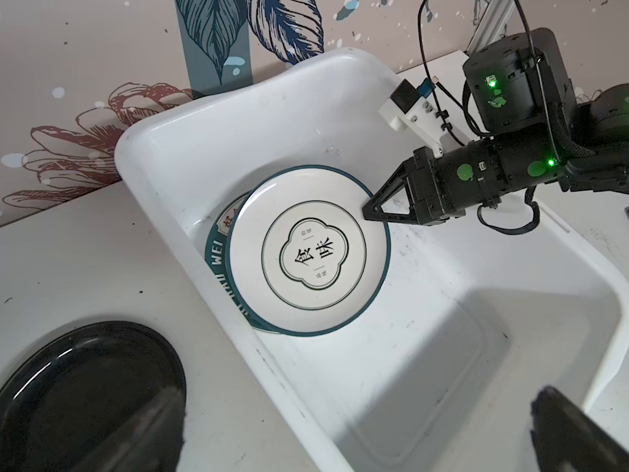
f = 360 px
- Does the black plate near [100, 371] come before or after the image centre in a right-to-left scan? Format: JSON
- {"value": "after"}
- If I flick the black plate near [100, 371] sideways toward whichever left-or-right border of the image is farthest, does it go right or left? Format: JSON
- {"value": "right"}
